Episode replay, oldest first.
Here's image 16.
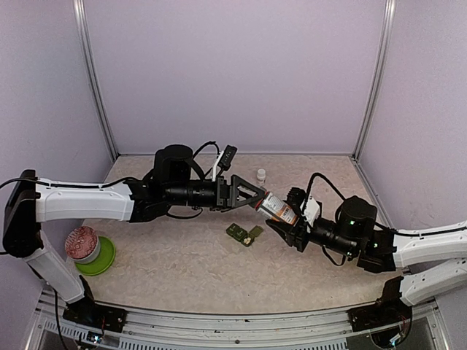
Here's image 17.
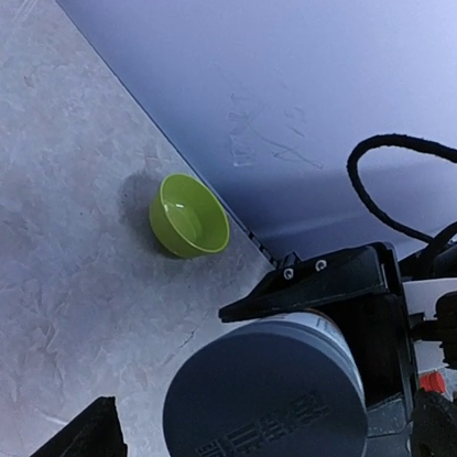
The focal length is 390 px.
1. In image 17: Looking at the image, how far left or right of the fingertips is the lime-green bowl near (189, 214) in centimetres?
9.6 centimeters left
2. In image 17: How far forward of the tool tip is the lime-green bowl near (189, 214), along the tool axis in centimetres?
around 40.6 centimeters
